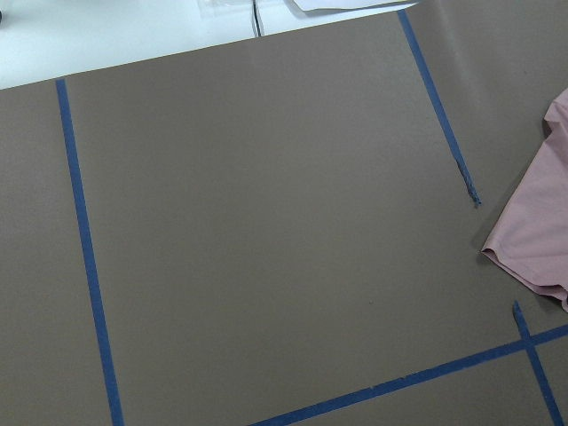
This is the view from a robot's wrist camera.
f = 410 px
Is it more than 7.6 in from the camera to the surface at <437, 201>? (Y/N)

Y

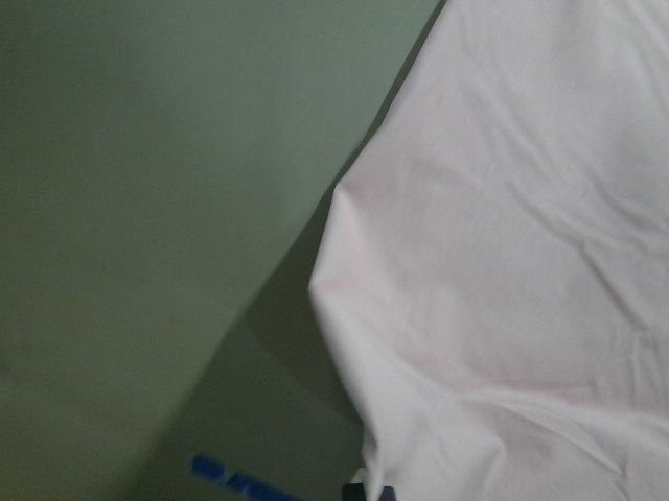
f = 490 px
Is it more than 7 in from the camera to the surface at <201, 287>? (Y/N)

Y

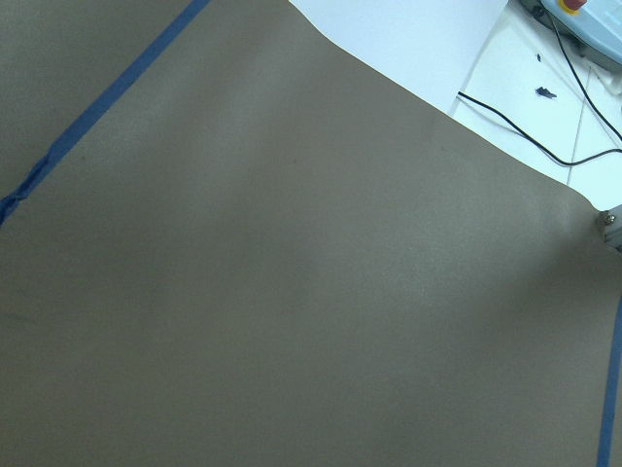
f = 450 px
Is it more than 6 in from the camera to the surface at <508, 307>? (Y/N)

Y

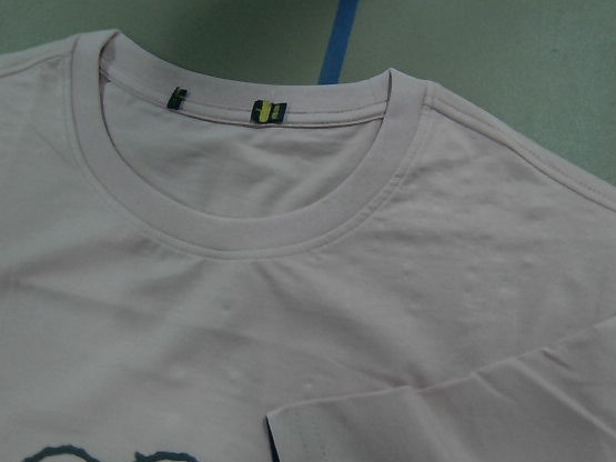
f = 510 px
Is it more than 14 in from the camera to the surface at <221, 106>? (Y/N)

N

